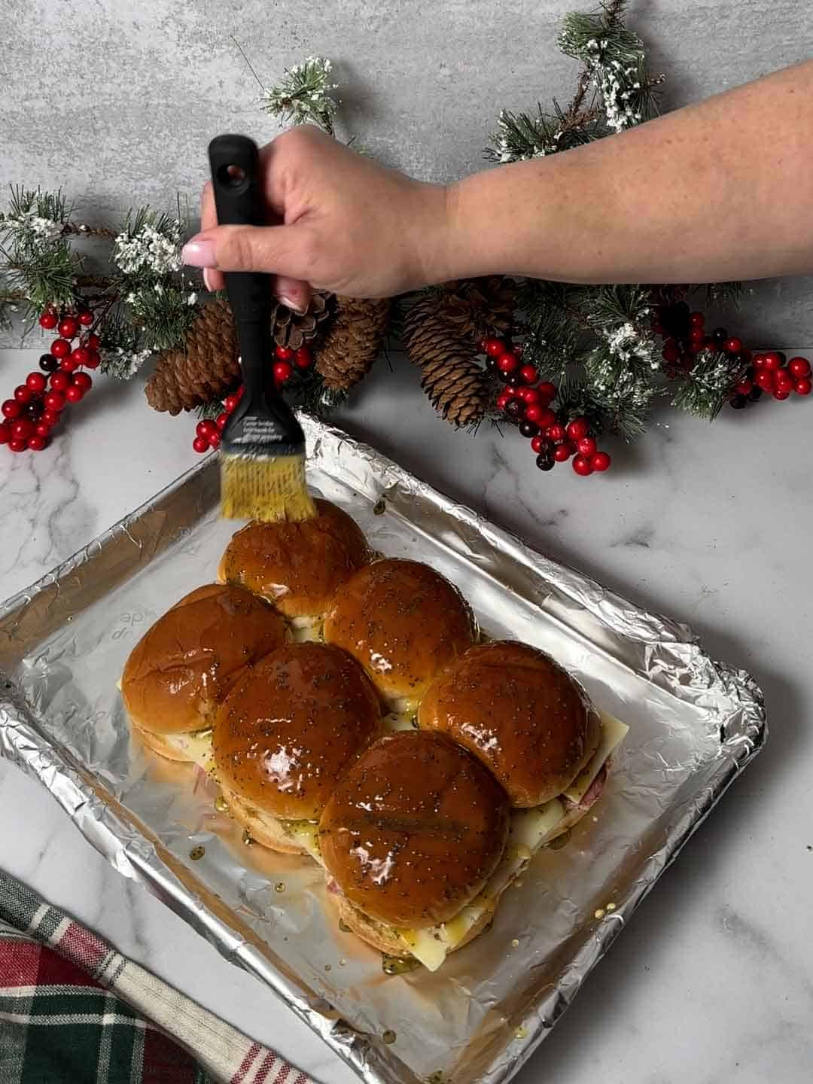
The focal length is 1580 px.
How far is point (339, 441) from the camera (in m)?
0.945
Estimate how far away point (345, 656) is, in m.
0.793
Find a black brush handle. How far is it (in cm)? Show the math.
Location: (248, 283)
Edges: (231, 135), (281, 433)
Apparent size = sqrt((281 - 231)**2 + (433 - 135)**2) = 302 px
Physical size ~ 13.7 cm
Distance from the camera = focal length * physical size / apparent size = 1580 * 13.7 / 302 = 71.7 cm
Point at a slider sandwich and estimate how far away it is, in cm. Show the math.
Location: (194, 668)
Edges: (144, 741), (248, 592)
Apparent size = sqrt((248 - 144)**2 + (741 - 592)**2) = 182 px
Physical size ~ 9.2 cm
Distance from the camera = focal length * physical size / apparent size = 1580 * 9.2 / 182 = 79.9 cm
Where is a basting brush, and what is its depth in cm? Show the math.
Location: (261, 406)
Edges: (232, 135), (271, 519)
Apparent size = sqrt((271 - 232)**2 + (519 - 135)**2) = 386 px
Physical size ~ 18.6 cm
Distance from the camera = focal length * physical size / apparent size = 1580 * 18.6 / 386 = 76.1 cm
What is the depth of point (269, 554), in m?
0.833
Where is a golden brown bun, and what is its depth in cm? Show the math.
Location: (414, 830)
Edges: (373, 917), (453, 744)
Apparent size = sqrt((453 - 373)**2 + (917 - 744)**2) = 191 px
Physical size ~ 8.7 cm
Distance from the camera = focal length * physical size / apparent size = 1580 * 8.7 / 191 = 72.0 cm
